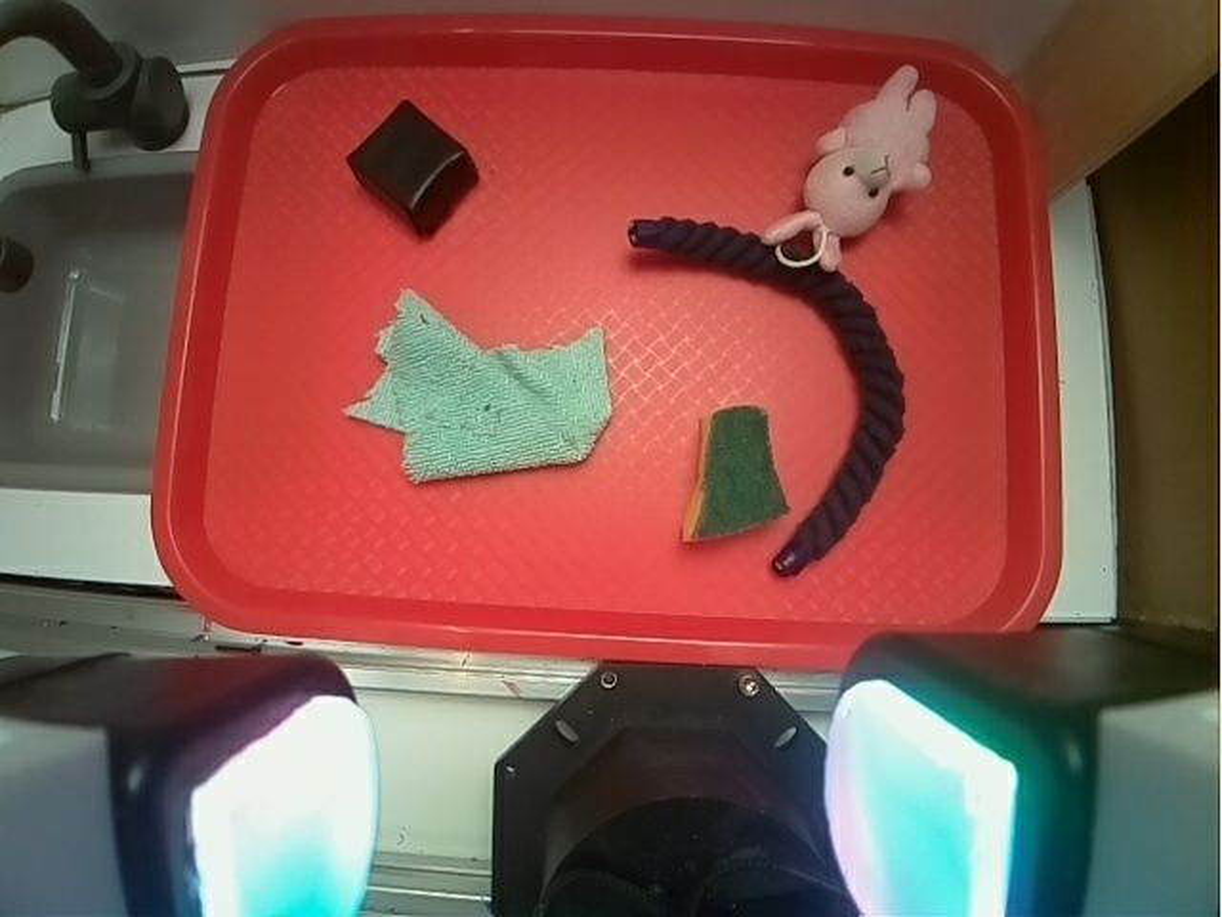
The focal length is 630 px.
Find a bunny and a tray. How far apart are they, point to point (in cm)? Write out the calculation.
Bunny: at (871, 169), depth ≈ 26.9 cm
Tray: at (249, 572), depth ≈ 28.6 cm
Offset across the image ≈ 33.4 cm
Depth offset = 28.6 - 26.9 = 1.7 cm
Straight-line distance = √(offset across the image² + depth offset²) = √(33.4² + 1.7²) = 33.4 cm
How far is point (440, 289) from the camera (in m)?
0.30
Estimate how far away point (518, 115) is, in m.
0.31
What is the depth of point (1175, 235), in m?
0.25
